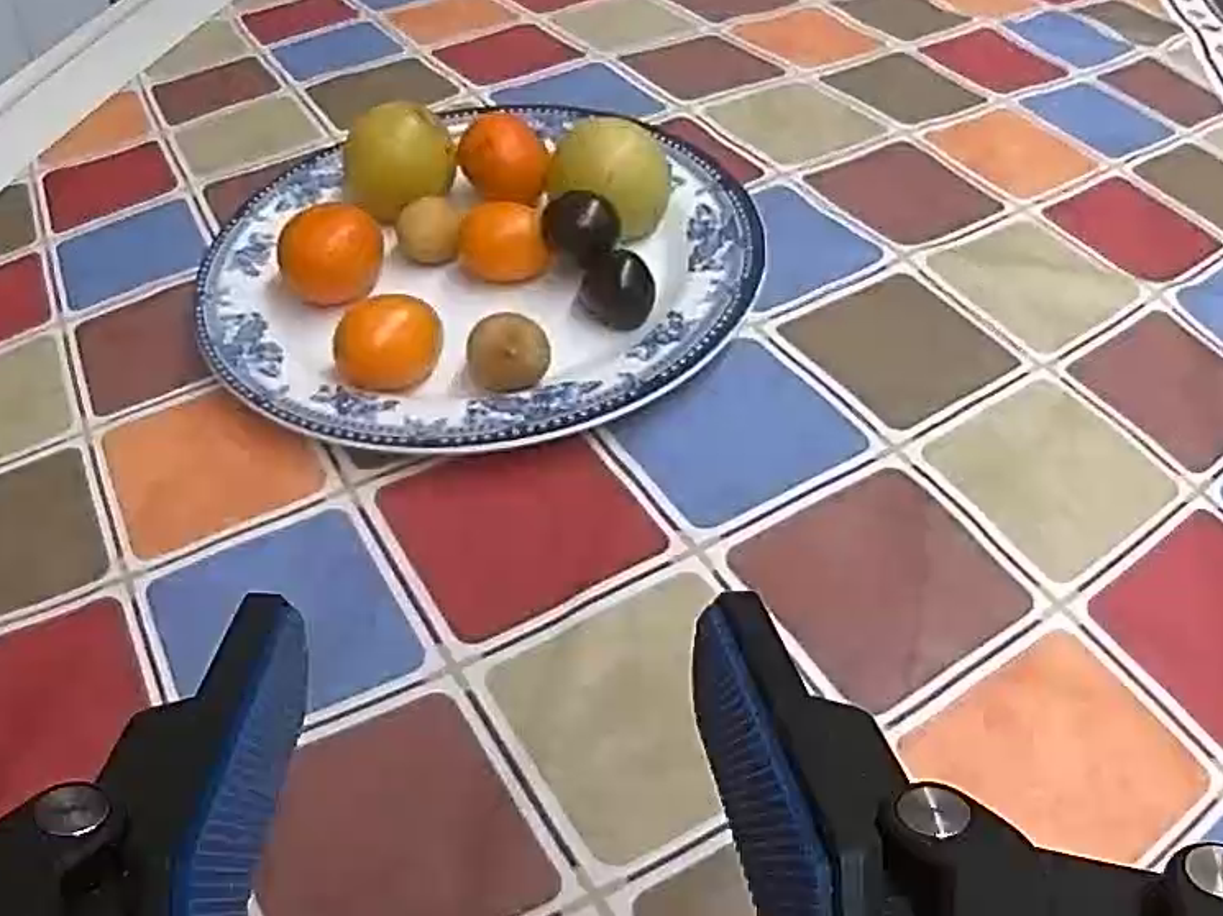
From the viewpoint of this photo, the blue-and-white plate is 36.2 centimeters away.
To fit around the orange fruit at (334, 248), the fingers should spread 3.9 centimeters.
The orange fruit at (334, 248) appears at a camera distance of 36.6 centimeters.
